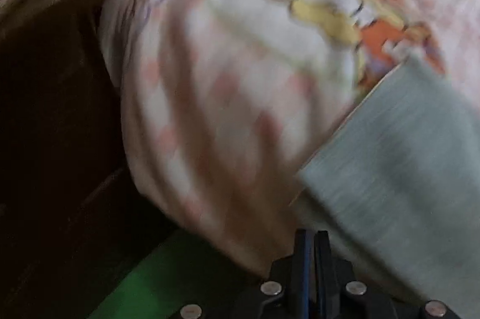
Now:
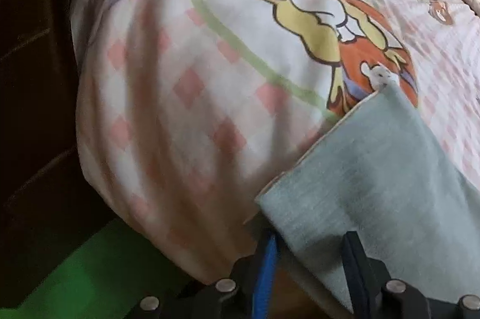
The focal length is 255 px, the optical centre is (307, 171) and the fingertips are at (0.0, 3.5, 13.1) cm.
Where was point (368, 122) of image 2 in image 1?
[396, 93]
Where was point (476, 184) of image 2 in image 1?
out of view
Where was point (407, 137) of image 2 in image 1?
[436, 104]
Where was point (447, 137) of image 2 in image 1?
out of view
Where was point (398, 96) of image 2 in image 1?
[422, 67]
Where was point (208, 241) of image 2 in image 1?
[261, 230]
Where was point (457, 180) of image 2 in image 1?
out of view
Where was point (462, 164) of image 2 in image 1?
out of view
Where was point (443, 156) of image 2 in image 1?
[478, 120]
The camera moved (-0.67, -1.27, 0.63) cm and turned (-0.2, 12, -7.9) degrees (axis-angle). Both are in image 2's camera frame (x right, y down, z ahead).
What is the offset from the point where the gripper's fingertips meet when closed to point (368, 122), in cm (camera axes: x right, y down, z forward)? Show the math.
Match in image 1: (396, 93)
Lens distortion: too large to triangulate
Depth by eye ~ 14.2 cm
Right of the camera = (x - centre x) * depth / focal length = (368 - 307) * 14.2 / 255 = 3.4 cm
Down from the camera = (y - centre y) * depth / focal length = (122 - 171) * 14.2 / 255 = -2.7 cm
From the fingertips = (right, down, depth) - fingertips = (3.4, -2.7, 14.2) - (0.0, 3.5, 13.1) = (3.4, -6.2, 1.1) cm
If I closed now, would that point be between the fingertips? no
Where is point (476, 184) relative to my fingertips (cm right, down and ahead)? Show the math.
Match in image 1: out of view, so can't triangulate
Depth by eye ~ 22.0 cm
Right of the camera ~ 17.4 cm
Down from the camera ~ 1.4 cm
From the fingertips = (right, down, depth) - fingertips = (17.4, 1.4, 22.0) - (0.0, 3.5, 13.1) = (17.4, -2.1, 8.9) cm
If I closed now, would that point be between the fingertips? no
